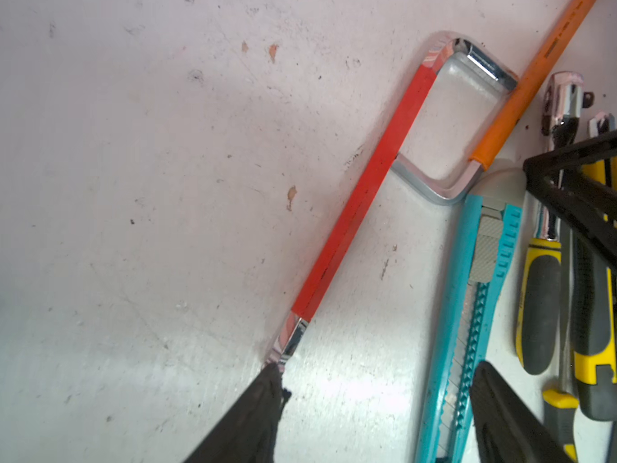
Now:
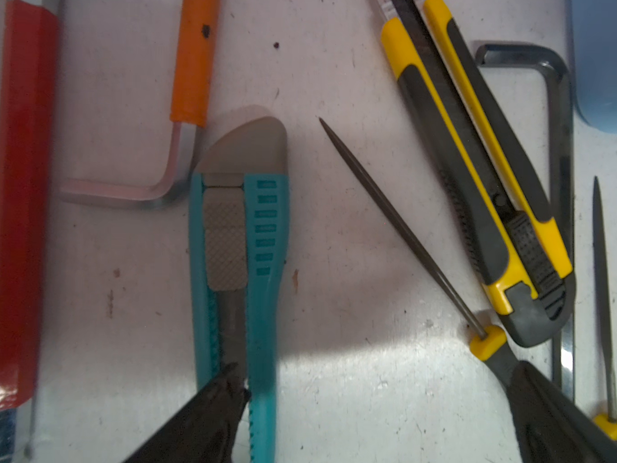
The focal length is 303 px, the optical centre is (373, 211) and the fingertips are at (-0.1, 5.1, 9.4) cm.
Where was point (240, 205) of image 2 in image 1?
[500, 224]
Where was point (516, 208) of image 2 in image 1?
out of view
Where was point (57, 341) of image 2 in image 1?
[343, 286]
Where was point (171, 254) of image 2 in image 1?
[431, 245]
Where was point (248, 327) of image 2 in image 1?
[483, 313]
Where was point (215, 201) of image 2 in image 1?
[487, 217]
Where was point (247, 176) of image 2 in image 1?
[507, 205]
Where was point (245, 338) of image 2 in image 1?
[477, 321]
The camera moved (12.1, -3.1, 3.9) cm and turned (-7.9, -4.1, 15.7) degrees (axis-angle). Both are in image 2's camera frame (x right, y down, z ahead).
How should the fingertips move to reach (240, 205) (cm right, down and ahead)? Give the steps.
In image 1: (500, 224)
Lens distortion: small
Corrected for the turn = (500, 224) rotated by (7.9, 4.1, -15.7) degrees = (521, 143)
Parallax in x = 521 - 240 = 281 px
Pixels from centre = 521 - 373 = 148 px
Depth = (focal length * move right - pixels from centre * move ahead) / parallax = (303 * 12.1 - 148 * 3.9) / 281 = (3666.3 - 577.2) / 281 = 3089.1 / 281 = 11.0 cm
Right of the camera = (x - centre x) * depth / focal length = (240 - 373) * 11.0 / 303 = -4.8 cm
Down from the camera = (y - centre y) * depth / focal length = (205 - 211) * 11.0 / 303 = -0.2 cm
From the fingertips = (right, down, depth) - fingertips = (-4.8, -0.2, 11.0) - (-0.1, 5.1, 9.4) = (-4.7, -5.3, 1.6) cm
Is that point where the fingertips would close? no
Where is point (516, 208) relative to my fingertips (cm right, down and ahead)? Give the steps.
In image 1: out of view, so can't triangulate
Depth ≈ 12.9 cm
Right of the camera = (x - centre x) * depth / focal length = (516 - 373) * 12.9 / 303 = 6.1 cm
Down from the camera = (y - centre y) * depth / focal length = (208 - 211) * 12.9 / 303 = -0.1 cm
From the fingertips = (right, down, depth) - fingertips = (6.1, -0.1, 12.9) - (-0.1, 5.1, 9.4) = (6.2, -5.2, 3.5) cm
Is that point where the fingertips would close? no
